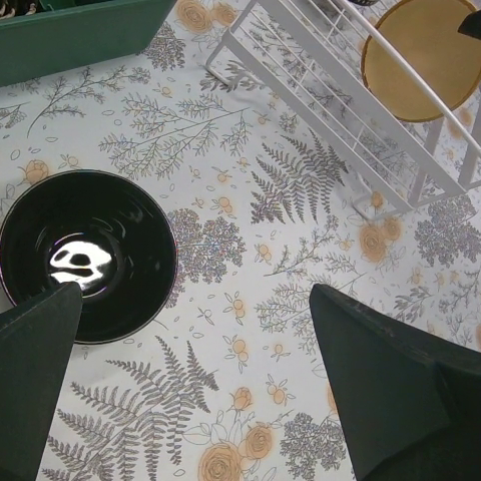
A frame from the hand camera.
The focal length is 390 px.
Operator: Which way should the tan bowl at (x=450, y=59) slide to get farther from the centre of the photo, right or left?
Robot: right
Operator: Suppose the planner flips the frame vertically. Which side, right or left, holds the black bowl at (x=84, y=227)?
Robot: left
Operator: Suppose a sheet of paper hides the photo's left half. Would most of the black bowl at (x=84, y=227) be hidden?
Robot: yes
